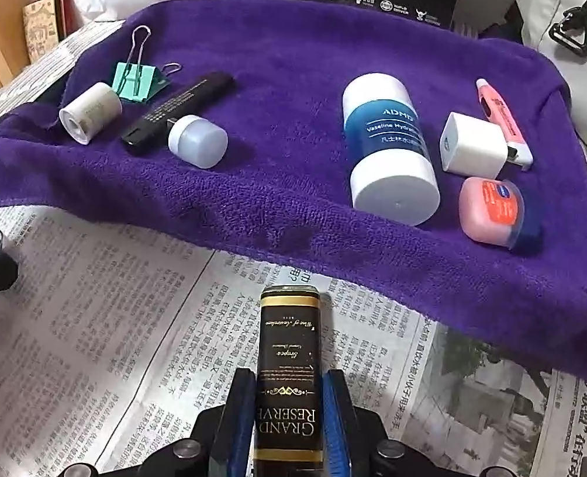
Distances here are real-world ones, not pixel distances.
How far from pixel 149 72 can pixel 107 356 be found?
18.0cm

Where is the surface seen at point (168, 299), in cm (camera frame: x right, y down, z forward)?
(-5.2, 2.4, 14.1)

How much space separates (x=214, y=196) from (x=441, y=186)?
11.2 cm

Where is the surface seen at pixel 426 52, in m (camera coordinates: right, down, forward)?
(0.098, -0.142, 0.231)

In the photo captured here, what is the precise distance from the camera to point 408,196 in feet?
0.44

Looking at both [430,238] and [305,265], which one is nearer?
[430,238]

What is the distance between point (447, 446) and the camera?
106 millimetres

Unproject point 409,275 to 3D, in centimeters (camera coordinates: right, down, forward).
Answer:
(4.0, 1.2, 12.0)

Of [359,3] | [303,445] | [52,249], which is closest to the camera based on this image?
[303,445]

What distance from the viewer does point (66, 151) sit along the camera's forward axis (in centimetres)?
14.6

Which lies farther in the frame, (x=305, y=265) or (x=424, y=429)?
(x=305, y=265)

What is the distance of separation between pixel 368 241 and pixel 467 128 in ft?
0.31

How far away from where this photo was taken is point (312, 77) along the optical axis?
0.23 m

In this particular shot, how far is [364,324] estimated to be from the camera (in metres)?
0.14

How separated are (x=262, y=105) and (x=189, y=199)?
0.10 metres

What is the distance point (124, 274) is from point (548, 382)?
19.3cm

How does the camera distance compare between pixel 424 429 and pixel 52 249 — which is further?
pixel 52 249

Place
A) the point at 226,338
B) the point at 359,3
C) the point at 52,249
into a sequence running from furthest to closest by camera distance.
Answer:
the point at 359,3 → the point at 52,249 → the point at 226,338

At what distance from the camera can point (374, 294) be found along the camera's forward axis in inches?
5.58

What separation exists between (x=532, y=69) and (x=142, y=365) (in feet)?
0.99

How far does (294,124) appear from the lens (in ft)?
0.64

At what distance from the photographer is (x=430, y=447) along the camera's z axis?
10.6 centimetres

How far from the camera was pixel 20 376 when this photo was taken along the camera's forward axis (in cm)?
11.6
